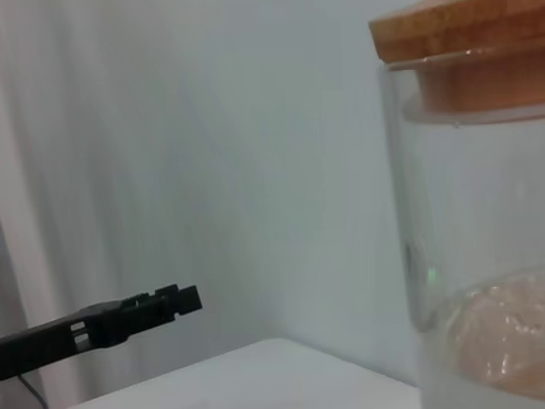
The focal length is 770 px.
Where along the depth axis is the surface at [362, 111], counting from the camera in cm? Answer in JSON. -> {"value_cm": 66.7}
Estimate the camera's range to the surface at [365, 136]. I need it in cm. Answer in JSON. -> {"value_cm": 67.1}
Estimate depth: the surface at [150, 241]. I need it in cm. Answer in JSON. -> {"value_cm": 105.7}
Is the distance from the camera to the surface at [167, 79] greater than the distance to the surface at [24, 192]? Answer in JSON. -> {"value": false}
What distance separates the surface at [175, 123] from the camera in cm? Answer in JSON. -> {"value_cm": 93.6}
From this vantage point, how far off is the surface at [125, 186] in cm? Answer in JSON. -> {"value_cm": 108.1}
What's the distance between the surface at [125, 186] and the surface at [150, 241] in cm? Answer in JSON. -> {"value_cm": 9.0}
